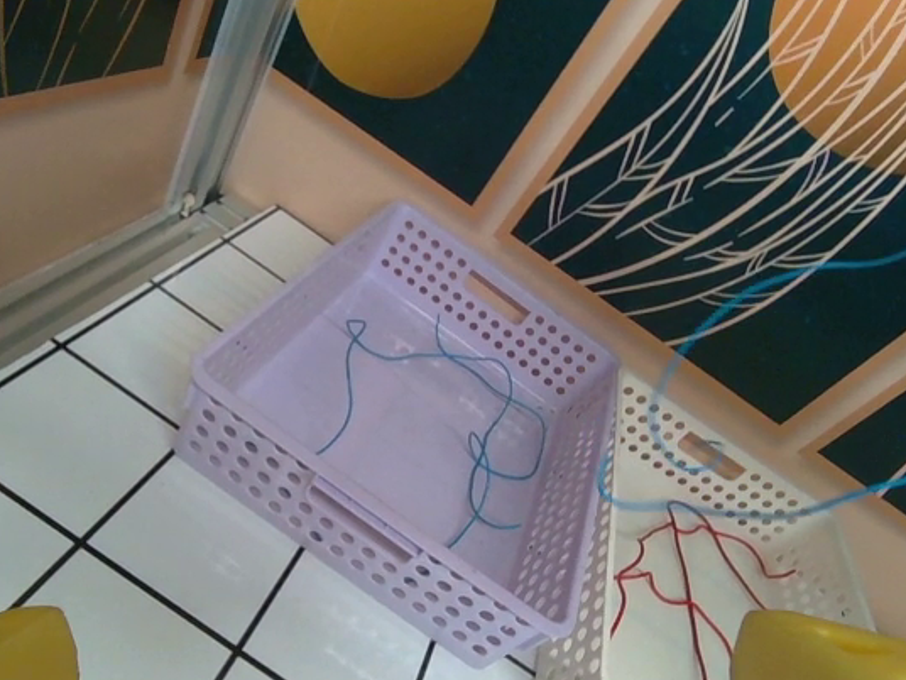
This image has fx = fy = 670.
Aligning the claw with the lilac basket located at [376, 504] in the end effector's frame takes 0.5 inches left and 5.3 inches down.
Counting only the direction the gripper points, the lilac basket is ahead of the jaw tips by 8.8 inches.
